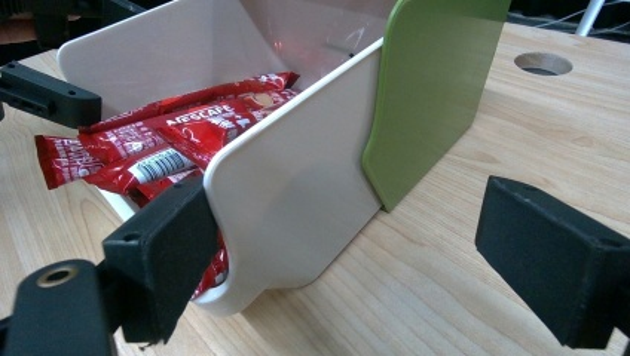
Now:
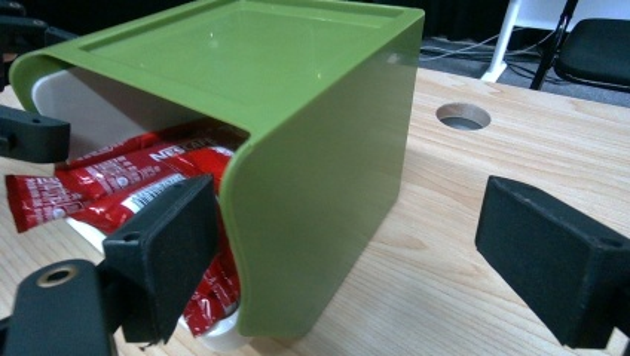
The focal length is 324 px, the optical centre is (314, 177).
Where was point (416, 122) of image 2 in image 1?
[494, 67]
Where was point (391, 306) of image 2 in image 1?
[464, 199]
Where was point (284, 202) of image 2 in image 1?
[413, 59]
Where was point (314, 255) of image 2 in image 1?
[414, 129]
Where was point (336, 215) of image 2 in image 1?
[434, 102]
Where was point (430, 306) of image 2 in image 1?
hidden
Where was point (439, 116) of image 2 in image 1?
[517, 63]
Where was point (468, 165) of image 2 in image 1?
[544, 103]
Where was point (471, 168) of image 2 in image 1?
[547, 106]
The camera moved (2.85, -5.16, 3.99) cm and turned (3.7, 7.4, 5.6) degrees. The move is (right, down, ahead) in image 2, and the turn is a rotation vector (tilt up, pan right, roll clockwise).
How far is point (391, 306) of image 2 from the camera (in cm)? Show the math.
In image 1: (464, 199)
Lens distortion: small
Without the rotation = (464, 199) rotated by (-3.7, -7.4, -5.6) degrees = (419, 206)
Shift in y = 206 - 306 = -100 px
Pixels from centre = 206 - 177 = 29 px
Depth = (focal length * move down - pixels from centre * move ahead) / shift = (324 * (-5.16) - 29 * 3.99) / (-100) = (-1671.84 - 115.71) / (-100) = -1787.55 / (-100) = 17.9 cm
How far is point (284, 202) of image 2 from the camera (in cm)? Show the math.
In image 1: (413, 59)
Lens distortion: small
Without the rotation = (413, 59) rotated by (-3.7, -7.4, -5.6) degrees = (357, 78)
Shift in y = 78 - 202 = -124 px
Pixels from centre = 78 - 177 = -99 px
Depth = (focal length * move down - pixels from centre * move ahead) / shift = (324 * (-5.16) - (-99) * 3.99) / (-124) = (-1671.84 - (-395.01)) / (-124) = -1276.83 / (-124) = 10.3 cm
